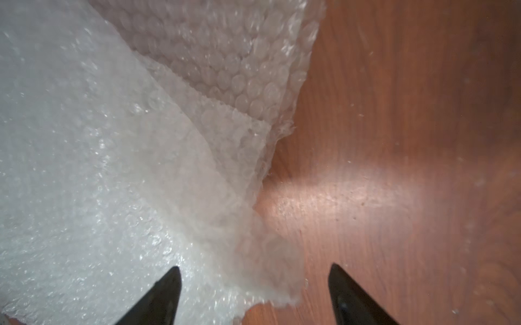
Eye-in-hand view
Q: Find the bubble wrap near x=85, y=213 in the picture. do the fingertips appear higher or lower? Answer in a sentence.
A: In the picture, the fingertips appear lower than the bubble wrap near x=85, y=213.
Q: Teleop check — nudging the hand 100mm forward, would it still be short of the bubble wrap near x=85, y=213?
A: no
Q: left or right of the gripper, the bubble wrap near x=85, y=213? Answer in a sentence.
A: To reach the bubble wrap near x=85, y=213, the hand has to go left.
